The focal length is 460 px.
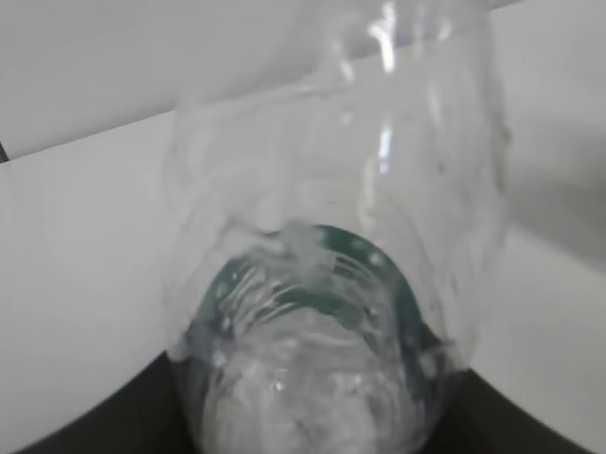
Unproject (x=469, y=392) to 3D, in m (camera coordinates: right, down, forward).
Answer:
(0.029, 0.032, 0.083)

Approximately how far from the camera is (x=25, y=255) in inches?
10.03

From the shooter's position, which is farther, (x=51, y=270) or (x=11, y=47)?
(x=11, y=47)

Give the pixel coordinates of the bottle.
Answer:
(323,235)

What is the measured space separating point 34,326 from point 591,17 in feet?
2.165

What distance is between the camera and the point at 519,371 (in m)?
0.214

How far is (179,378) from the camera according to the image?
3.34 inches

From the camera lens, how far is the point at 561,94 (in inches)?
16.38

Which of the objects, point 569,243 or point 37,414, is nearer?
point 37,414

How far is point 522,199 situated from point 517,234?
3.5 cm

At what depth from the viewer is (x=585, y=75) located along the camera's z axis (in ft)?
1.465

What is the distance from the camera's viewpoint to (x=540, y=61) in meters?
0.468

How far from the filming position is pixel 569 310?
9.49 inches

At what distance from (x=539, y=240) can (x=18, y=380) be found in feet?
0.913

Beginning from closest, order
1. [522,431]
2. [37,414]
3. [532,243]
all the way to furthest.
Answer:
[522,431] < [37,414] < [532,243]

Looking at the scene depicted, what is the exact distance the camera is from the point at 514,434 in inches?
2.77

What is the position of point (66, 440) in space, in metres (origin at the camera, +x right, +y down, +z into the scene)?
(-0.034, 0.032, 0.066)

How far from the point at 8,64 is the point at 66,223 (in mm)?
158
